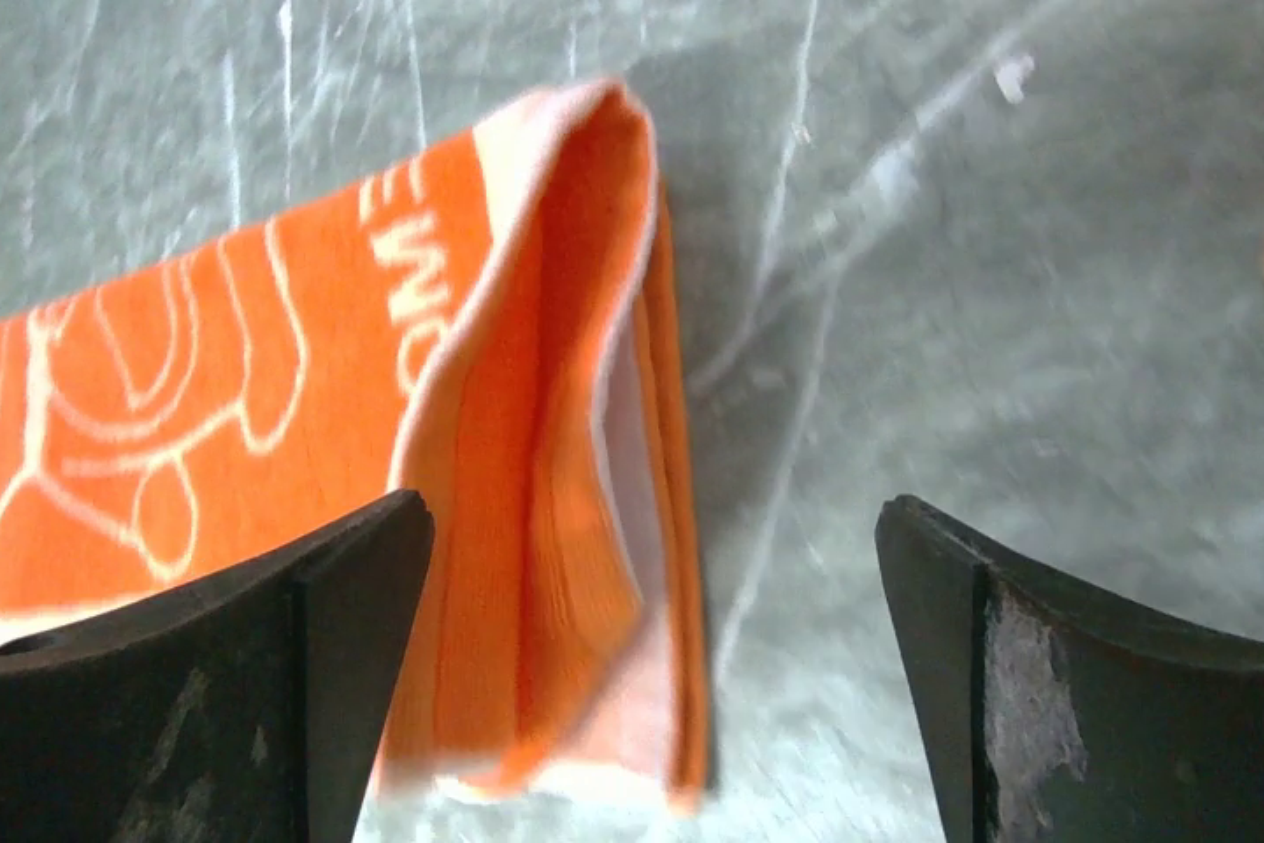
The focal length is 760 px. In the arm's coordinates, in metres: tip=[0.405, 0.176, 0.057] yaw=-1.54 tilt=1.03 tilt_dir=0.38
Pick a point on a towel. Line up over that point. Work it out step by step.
Towel: pixel (413, 338)
Going straight down, the gripper lands at: (760, 503)
Gap right in the picture ≈ -0.099 m
Gap up in the picture ≈ 0.048 m
Picture right, in the arm's axes = (cos(yaw), sin(yaw)) = (cos(-1.54), sin(-1.54)) = (0.031, -1.000)
Picture up, in the arm's axes = (-sin(yaw), cos(yaw)) = (1.000, 0.031)
Move = gap right × picture right + gap up × picture up = -0.099 × (0.031, -1.000) + 0.048 × (1.000, 0.031) = (0.045, 0.100) m
New position = tip + move = (0.405, 0.176) + (0.045, 0.100) = (0.450, 0.276) m
Distance to move = √(0.045² + 0.100²) = 0.110 m
Lined up before moving (within 0.02 m)? 0.110 ≥ 0.02, so no
